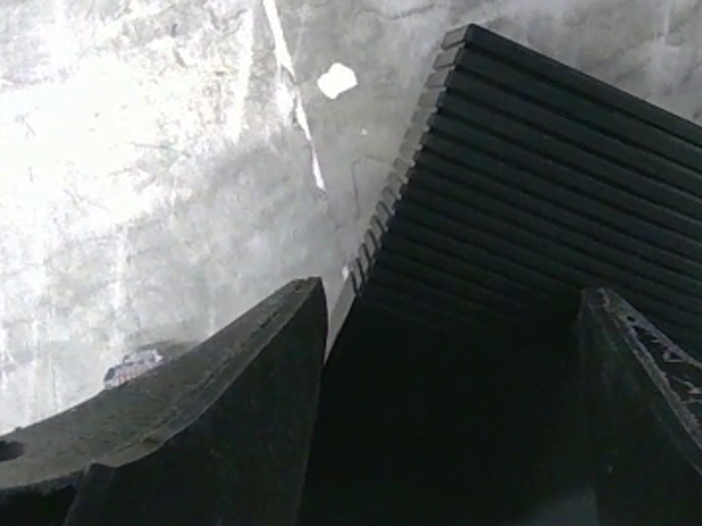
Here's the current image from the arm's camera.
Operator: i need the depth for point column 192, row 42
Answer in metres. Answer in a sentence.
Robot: It's roughly 0.166 m from the lens.
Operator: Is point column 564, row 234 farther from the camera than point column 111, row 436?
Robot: Yes.
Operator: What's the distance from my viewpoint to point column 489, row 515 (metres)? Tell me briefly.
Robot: About 0.154 m.
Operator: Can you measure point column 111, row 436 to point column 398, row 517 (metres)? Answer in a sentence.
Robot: It's about 0.080 m.
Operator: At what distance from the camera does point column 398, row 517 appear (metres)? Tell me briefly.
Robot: Around 0.154 m.
